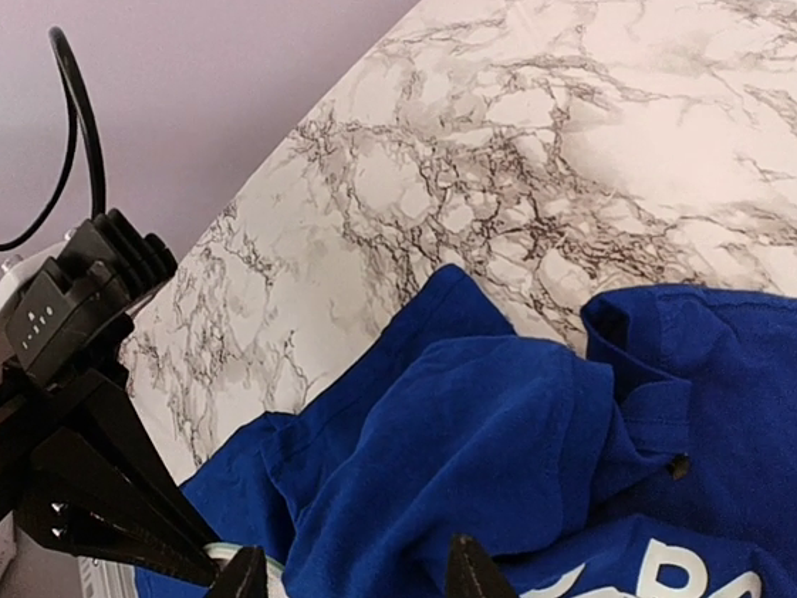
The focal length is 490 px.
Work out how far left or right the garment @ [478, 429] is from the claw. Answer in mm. 40 right
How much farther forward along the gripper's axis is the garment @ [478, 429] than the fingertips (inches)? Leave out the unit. 2.2
